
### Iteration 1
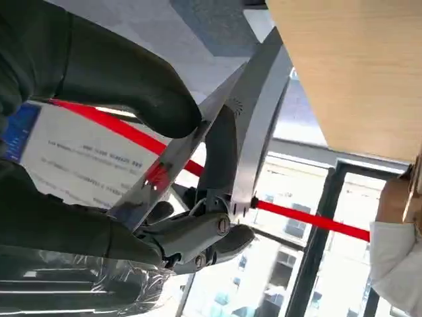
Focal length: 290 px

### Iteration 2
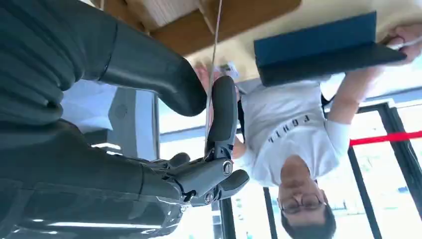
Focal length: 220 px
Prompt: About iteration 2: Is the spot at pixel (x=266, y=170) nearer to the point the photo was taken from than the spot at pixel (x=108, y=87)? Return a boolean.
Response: true

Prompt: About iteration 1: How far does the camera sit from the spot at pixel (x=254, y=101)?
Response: Close to 119 centimeters.

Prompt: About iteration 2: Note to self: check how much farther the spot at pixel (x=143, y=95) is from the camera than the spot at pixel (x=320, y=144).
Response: Depth difference is 61 centimeters.

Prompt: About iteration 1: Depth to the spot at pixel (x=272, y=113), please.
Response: Somewhere near 130 centimeters.

